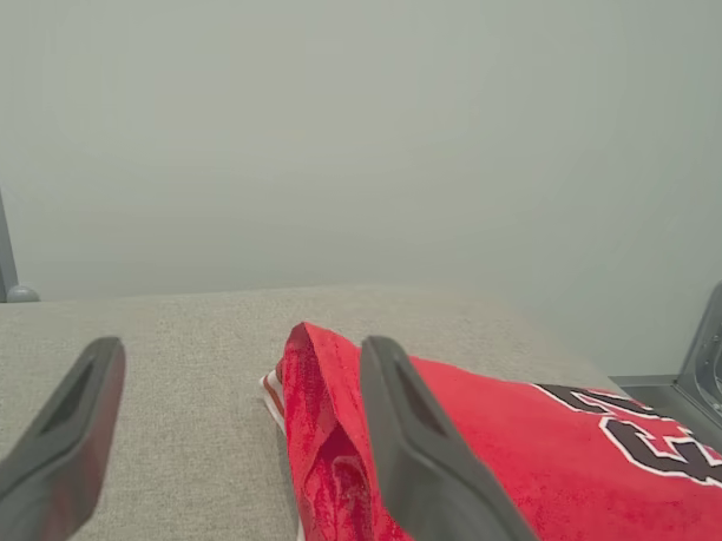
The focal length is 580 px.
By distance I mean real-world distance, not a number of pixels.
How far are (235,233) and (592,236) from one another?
0.48 m

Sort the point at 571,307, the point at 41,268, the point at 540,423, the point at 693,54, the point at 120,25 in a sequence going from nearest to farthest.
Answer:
the point at 540,423, the point at 120,25, the point at 41,268, the point at 693,54, the point at 571,307

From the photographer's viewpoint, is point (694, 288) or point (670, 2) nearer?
point (670, 2)

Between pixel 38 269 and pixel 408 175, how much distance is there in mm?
479

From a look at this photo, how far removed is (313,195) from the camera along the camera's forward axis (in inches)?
28.72

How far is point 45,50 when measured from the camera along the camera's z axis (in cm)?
57.3

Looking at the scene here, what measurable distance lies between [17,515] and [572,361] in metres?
0.41

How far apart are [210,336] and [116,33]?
1.302ft

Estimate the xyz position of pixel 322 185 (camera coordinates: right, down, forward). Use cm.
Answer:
(-5.0, -10.4, 72.7)

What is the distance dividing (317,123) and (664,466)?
0.52 meters

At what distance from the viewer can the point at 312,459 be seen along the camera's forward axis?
0.786 ft

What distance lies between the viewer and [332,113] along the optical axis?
2.273 feet

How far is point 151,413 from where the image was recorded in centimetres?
29.0

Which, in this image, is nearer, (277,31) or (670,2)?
(277,31)

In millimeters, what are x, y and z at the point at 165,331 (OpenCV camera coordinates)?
(-132, 41, 377)

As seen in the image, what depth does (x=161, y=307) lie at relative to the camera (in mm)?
415

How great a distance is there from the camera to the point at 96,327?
14.74 inches

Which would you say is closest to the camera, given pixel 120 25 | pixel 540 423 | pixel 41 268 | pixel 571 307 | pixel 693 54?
pixel 540 423

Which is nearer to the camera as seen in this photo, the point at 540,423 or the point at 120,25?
the point at 540,423

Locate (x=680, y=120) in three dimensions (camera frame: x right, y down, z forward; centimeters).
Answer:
(38.0, -18.2, 81.5)

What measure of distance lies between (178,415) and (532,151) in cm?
61.5

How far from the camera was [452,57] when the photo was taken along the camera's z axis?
0.70 meters

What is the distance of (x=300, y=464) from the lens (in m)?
0.25
